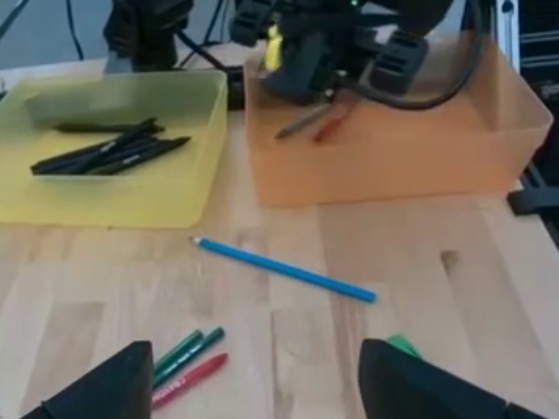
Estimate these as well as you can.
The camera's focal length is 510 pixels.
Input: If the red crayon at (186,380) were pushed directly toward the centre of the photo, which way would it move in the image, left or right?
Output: Right
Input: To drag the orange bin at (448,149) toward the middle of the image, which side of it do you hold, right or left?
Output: Left
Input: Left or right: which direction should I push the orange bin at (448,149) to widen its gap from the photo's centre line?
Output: Right
